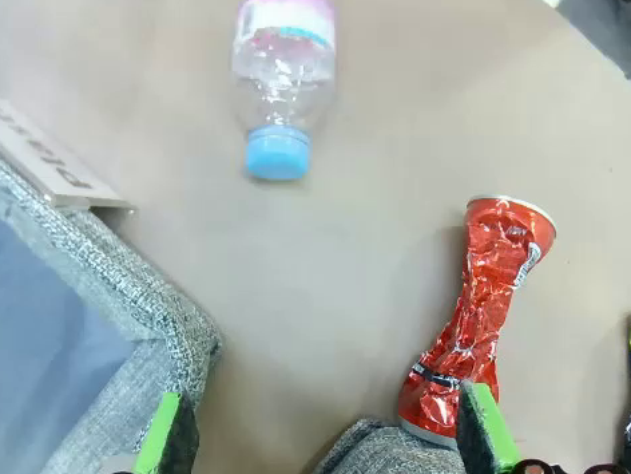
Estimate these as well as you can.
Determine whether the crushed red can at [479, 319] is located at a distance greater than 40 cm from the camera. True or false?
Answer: False
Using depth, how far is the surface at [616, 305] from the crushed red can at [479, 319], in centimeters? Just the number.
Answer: 14.6
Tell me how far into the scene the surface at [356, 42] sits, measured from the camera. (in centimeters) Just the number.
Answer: 29.2
